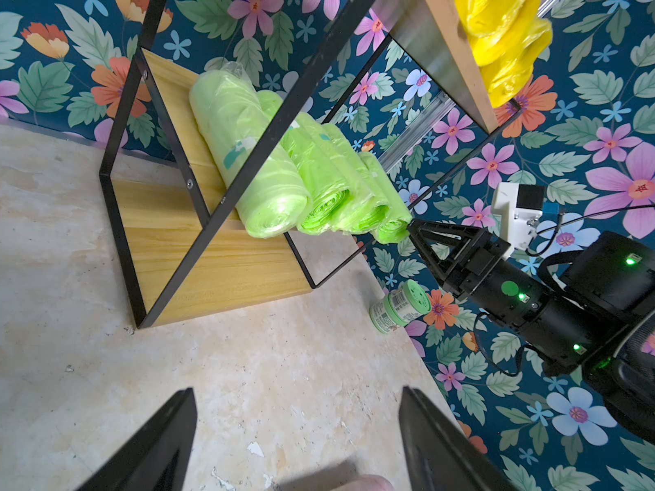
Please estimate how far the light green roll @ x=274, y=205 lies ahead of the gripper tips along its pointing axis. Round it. 12cm.
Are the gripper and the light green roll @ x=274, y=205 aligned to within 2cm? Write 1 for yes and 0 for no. 0
